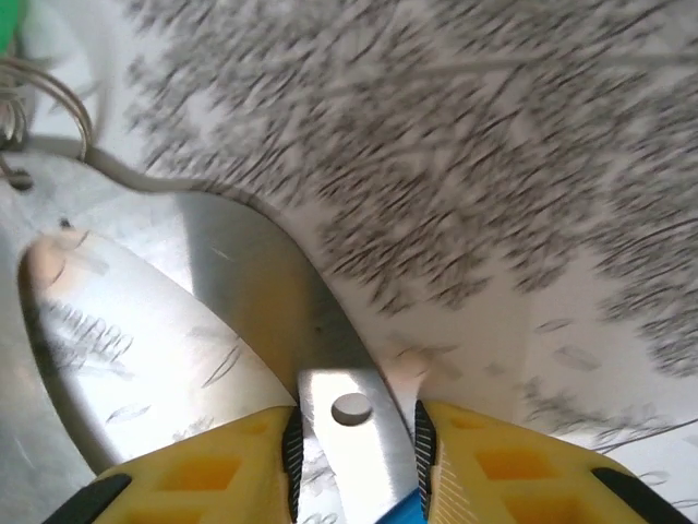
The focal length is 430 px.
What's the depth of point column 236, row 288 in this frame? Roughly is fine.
Maybe 8 cm.
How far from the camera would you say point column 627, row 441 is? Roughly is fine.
Estimated at 9 cm.
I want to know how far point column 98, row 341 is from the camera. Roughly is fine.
The depth is 9 cm.
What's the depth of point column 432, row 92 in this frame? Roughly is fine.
Around 7 cm.
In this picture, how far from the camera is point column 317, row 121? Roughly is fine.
About 7 cm.
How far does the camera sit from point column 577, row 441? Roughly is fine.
About 9 cm from the camera.
